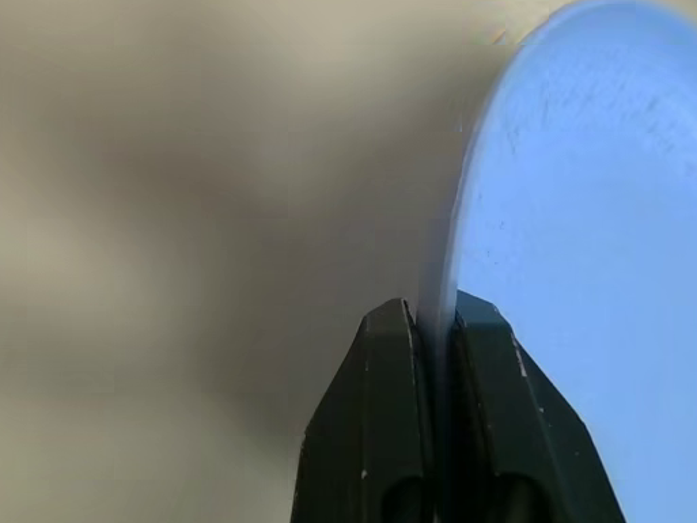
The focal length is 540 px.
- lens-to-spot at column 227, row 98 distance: 14.2cm
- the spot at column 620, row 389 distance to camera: 13.5cm
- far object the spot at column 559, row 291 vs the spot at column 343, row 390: the spot at column 559, row 291
